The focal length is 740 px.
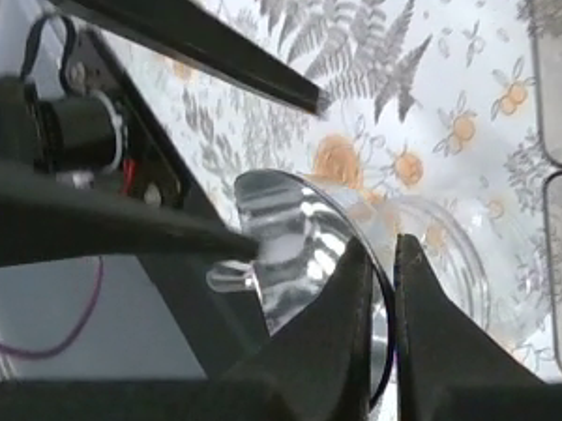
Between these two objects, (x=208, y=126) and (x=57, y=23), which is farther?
(x=57, y=23)

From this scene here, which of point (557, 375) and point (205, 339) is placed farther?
point (205, 339)

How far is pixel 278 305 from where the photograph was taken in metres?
0.221

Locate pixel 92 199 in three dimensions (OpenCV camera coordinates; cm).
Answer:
(-3.6, -0.2, 14.8)

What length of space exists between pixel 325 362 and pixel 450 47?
0.962 ft

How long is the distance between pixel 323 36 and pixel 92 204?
0.300 m

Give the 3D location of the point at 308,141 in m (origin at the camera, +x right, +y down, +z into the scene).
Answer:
(0.017, -0.042, 0.448)

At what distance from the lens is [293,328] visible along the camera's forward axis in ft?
0.318

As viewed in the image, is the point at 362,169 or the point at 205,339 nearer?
the point at 362,169

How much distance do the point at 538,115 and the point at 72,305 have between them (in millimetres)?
571

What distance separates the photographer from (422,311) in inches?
3.90

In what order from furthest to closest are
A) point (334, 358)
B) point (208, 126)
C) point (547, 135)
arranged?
point (208, 126) > point (547, 135) > point (334, 358)

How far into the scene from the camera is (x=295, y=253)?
8.16 inches

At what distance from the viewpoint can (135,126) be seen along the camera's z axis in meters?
0.601

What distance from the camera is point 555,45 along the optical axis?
30.3 cm

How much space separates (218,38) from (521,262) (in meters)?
0.240

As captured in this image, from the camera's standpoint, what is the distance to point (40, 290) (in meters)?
0.836

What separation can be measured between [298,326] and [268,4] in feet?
1.265

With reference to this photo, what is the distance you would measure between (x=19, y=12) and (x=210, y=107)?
0.329m

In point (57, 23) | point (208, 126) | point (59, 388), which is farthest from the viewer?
point (57, 23)

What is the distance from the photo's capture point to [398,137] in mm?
389

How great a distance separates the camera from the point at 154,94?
0.585 metres

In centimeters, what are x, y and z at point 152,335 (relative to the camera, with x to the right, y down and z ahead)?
(-10.6, 10.5, 65.5)
